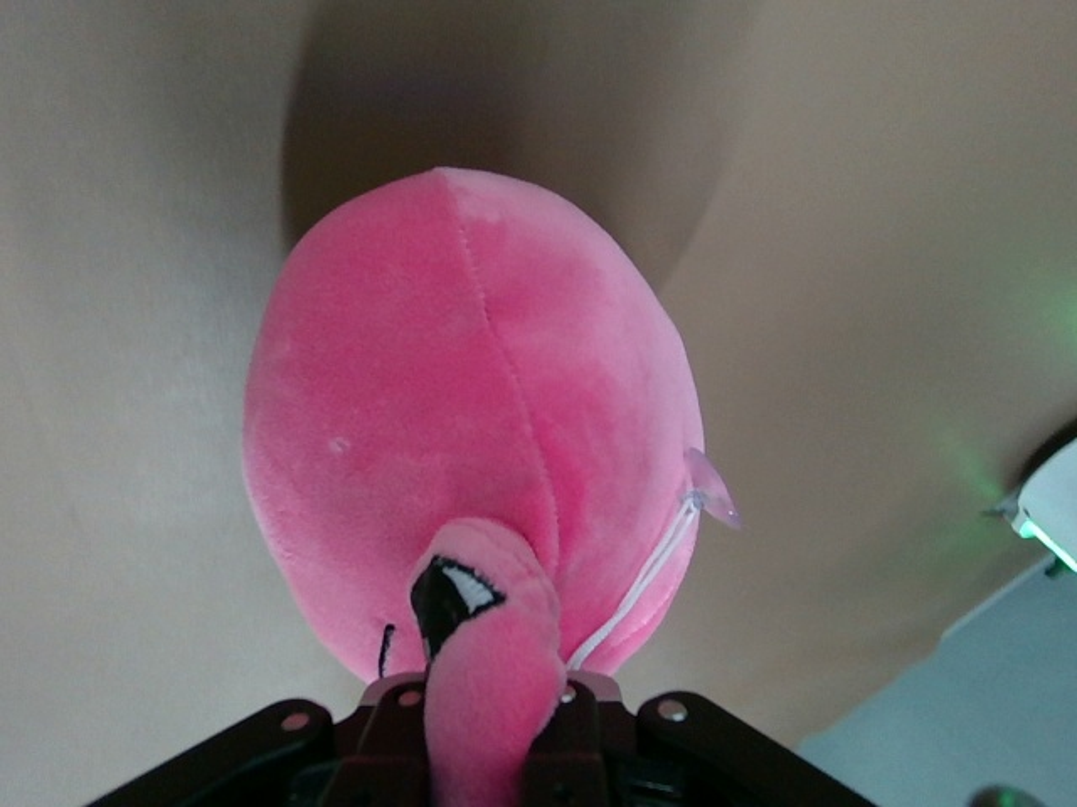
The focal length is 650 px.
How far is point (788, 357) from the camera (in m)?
0.351
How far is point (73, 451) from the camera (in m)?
0.272
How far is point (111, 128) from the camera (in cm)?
19.4
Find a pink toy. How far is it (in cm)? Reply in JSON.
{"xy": [477, 466], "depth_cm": 13.9}
